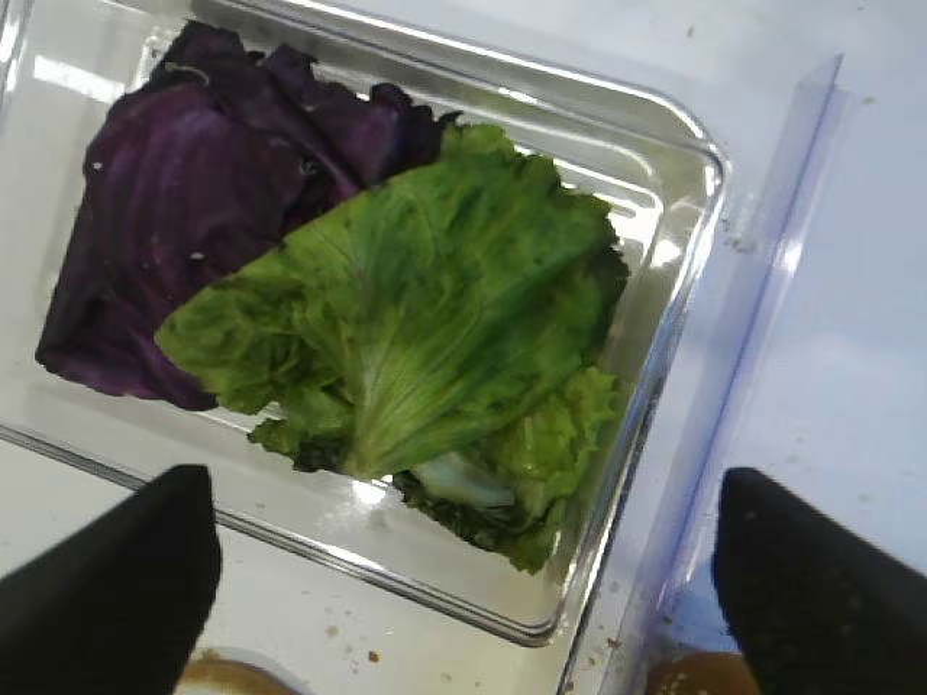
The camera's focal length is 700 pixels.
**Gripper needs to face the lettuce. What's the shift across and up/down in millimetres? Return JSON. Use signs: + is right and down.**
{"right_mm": -12, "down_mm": -7}

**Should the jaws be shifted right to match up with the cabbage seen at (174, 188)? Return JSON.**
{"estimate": false}

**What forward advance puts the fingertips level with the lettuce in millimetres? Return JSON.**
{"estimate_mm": 83}

